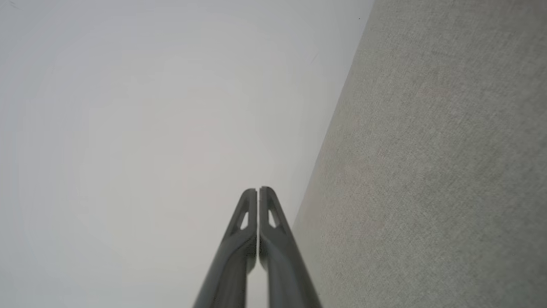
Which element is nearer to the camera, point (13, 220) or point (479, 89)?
point (479, 89)

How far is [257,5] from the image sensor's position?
0.460 m

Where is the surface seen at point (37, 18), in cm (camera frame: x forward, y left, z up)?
(38.6, 40.9, 23.6)

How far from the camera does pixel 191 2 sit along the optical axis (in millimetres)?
428

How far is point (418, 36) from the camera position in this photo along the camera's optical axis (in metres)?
0.229

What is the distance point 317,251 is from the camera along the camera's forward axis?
0.375 m

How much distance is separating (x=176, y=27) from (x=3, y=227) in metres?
0.614

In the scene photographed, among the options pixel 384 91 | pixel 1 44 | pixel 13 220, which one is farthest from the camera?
pixel 13 220

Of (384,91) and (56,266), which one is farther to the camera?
(56,266)

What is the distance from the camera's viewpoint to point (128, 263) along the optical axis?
640 millimetres

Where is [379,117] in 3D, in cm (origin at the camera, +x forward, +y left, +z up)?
(26.9, -10.8, 3.8)

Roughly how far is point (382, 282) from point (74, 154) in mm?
594

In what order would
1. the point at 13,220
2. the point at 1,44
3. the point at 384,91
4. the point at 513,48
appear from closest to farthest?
the point at 513,48
the point at 384,91
the point at 1,44
the point at 13,220

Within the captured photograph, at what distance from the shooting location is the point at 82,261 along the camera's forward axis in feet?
1.977

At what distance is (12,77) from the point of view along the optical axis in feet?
1.347

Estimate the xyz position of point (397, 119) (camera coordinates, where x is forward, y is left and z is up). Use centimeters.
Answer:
(23.9, -11.3, 3.2)

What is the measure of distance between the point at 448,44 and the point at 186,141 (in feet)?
1.540

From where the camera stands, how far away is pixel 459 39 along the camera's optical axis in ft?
0.607

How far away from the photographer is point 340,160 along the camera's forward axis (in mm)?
342

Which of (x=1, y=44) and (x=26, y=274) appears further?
(x=26, y=274)

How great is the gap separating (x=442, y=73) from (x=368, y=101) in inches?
4.04

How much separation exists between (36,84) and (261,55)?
0.433m

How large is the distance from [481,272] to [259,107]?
0.438 meters
